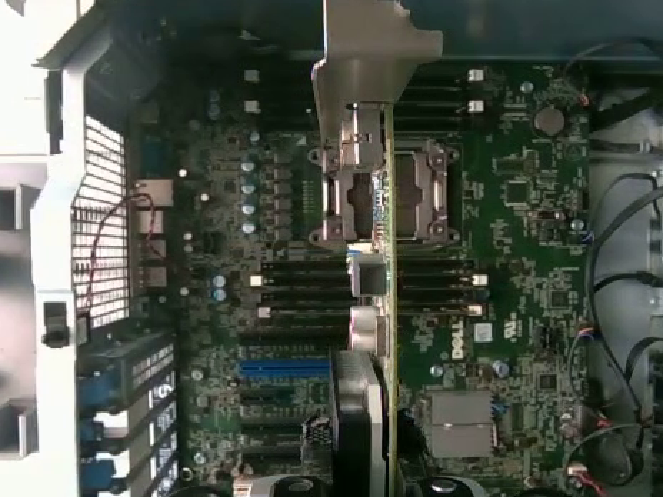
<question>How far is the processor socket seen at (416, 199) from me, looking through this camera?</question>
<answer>38.4 centimeters.</answer>
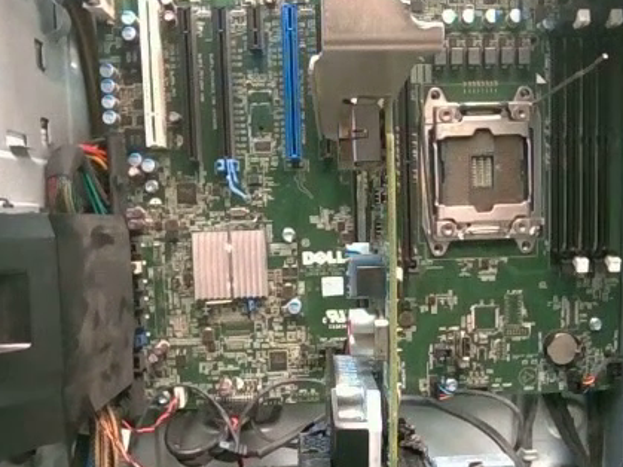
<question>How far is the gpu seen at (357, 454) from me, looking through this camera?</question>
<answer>12.2 centimeters.</answer>
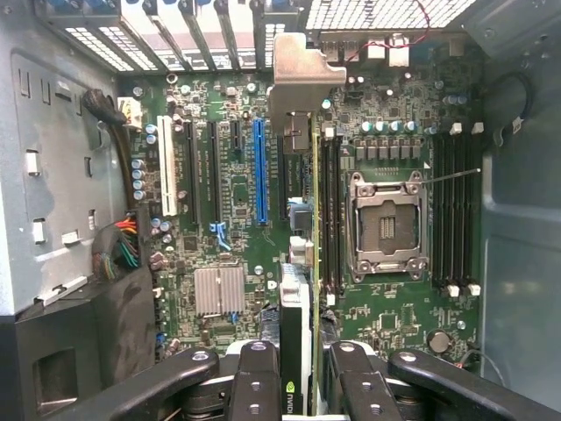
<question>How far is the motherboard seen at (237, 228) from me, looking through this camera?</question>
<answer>31.7 centimeters.</answer>
